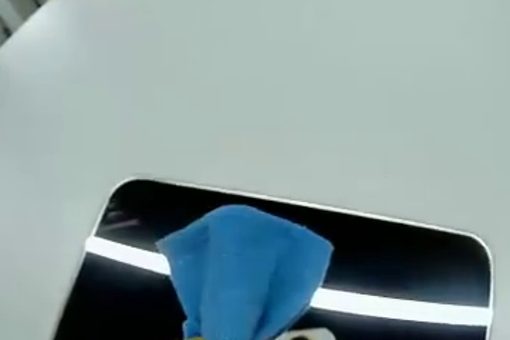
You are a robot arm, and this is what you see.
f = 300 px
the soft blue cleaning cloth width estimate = 5.6 centimeters
